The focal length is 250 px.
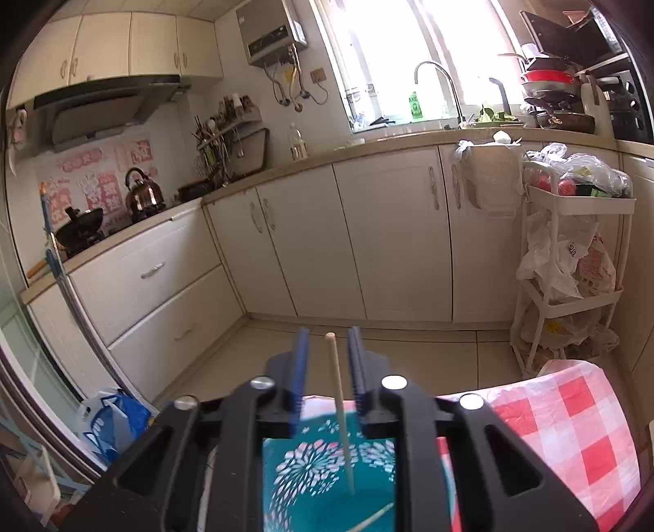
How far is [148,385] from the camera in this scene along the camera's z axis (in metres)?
0.843

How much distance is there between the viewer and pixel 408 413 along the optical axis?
0.204 ft

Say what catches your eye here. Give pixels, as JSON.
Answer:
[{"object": "thin pale chopstick", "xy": [339, 405]}]

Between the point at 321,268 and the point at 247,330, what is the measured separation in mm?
653

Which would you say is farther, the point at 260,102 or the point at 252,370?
the point at 260,102

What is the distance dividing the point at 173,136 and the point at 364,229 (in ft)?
5.451

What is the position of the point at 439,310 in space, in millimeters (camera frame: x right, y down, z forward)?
(444, 147, 940)

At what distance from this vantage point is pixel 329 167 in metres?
0.852

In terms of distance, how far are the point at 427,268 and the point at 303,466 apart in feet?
2.770

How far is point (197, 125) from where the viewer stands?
1380 mm

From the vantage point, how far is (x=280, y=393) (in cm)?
7.4

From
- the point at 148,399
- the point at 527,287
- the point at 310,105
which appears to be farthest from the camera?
the point at 310,105

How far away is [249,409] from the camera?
6.3cm

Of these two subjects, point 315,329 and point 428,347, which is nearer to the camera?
point 428,347

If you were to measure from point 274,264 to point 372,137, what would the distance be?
0.861m

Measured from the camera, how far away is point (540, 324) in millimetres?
511

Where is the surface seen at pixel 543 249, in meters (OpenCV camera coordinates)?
(0.556, -0.063, 0.476)

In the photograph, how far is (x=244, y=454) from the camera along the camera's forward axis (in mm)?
47
